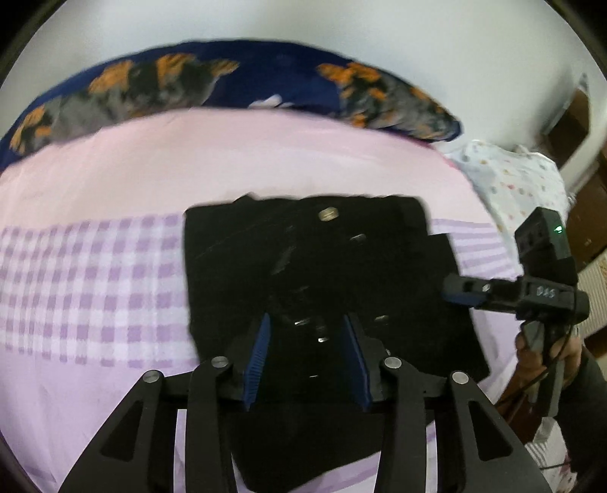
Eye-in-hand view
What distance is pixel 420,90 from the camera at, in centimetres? Pixel 420,90 sits about 38.8cm away.
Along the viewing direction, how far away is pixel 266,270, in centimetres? It's roughly 17.4cm from the lens.
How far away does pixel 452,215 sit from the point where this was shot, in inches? The camera is 14.6in from pixel 452,215.
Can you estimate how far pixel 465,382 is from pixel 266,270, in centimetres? roughly 14.7cm
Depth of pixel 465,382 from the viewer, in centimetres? Roughly 5.8cm.
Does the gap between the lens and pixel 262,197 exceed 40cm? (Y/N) N
